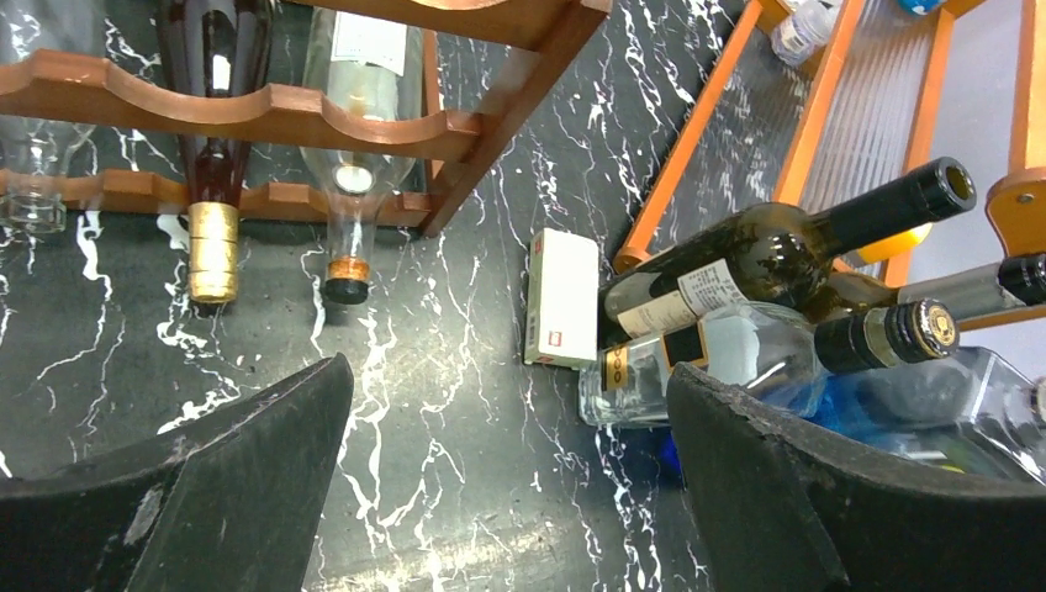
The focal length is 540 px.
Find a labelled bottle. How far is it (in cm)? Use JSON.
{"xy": [760, 350], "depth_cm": 30.6}
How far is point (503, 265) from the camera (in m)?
0.48
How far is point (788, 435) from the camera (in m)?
0.09
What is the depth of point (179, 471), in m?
0.07
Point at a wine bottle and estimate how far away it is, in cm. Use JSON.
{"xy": [756, 258], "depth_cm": 33.0}
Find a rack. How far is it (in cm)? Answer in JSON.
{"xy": [67, 86], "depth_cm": 24.0}
